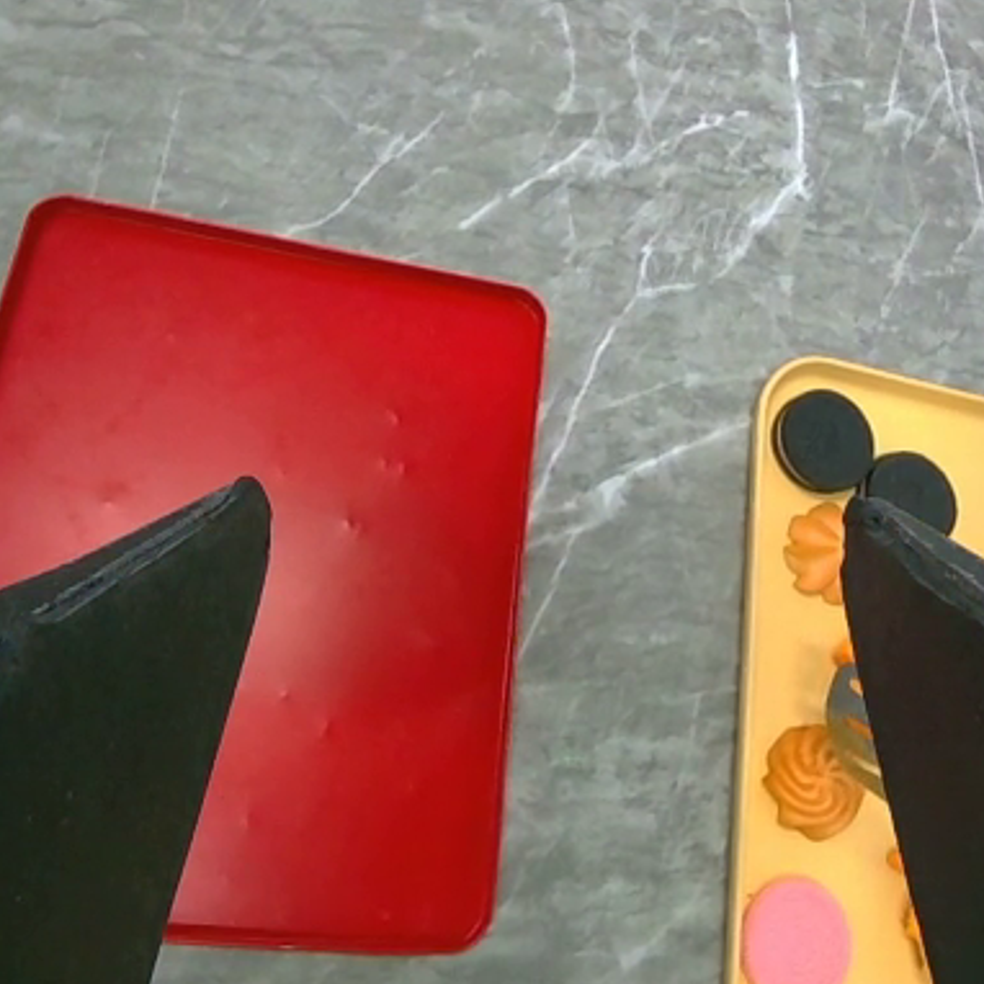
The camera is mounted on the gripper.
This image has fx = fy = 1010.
To grasp the orange flower cookie at (815, 794), the gripper must open about 0.03 metres.
Relative to the camera, the red tray at (168, 356) sits at a depth of 0.38 metres.
Based on the photo, the length of the orange flower cookie at (815, 794) is estimated at 0.04 metres.
